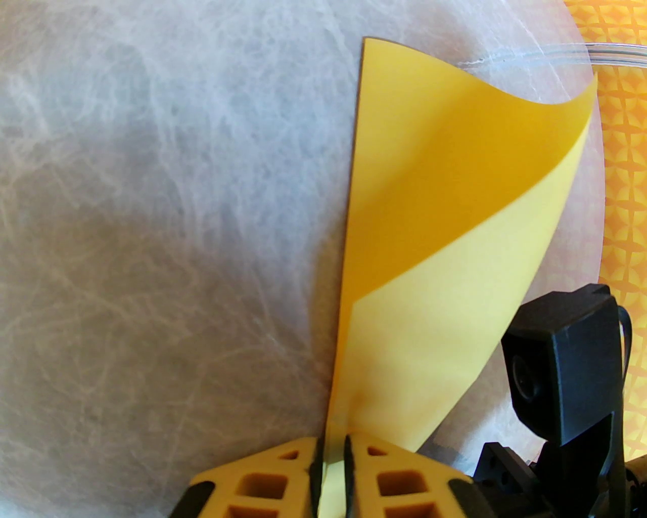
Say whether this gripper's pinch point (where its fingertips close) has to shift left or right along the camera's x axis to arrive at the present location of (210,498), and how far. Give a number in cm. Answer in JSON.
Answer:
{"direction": "left", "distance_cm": 1.8}

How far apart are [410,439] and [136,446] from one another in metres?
0.083

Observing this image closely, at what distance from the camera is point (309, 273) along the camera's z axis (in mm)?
80

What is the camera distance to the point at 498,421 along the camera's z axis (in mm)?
193

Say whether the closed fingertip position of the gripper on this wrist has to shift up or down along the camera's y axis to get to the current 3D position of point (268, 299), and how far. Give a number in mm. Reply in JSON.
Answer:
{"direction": "up", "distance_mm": 40}

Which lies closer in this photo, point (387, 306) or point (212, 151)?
point (212, 151)

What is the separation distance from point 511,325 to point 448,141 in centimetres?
6.4

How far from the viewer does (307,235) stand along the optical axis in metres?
0.077

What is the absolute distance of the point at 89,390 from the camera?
0.053 meters

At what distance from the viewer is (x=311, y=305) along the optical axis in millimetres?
81

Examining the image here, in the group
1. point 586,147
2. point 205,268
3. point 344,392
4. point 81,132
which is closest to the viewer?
point 81,132

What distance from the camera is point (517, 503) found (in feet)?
0.297

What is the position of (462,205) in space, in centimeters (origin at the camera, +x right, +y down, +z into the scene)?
(3.5, -1.7, 7.9)

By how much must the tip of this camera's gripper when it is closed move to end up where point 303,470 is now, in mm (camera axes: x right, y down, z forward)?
(1, -1, -24)

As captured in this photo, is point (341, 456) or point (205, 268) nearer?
point (205, 268)

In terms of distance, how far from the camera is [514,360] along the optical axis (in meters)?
0.103

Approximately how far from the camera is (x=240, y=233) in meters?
0.068

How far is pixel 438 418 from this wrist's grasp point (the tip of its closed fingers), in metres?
0.044

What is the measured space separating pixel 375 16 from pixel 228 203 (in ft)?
0.234

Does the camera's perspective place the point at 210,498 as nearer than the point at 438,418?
Yes

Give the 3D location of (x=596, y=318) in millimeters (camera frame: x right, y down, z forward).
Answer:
(81, 14, 73)

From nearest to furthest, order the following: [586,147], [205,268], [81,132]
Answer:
[81,132]
[205,268]
[586,147]

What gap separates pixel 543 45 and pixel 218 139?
0.865ft

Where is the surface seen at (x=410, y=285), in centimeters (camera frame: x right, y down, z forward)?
(2.1, 0.3, 8.1)

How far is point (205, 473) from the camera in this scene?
63 millimetres

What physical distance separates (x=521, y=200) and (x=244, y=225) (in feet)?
0.227

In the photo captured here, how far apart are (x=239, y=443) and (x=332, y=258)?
0.052 meters
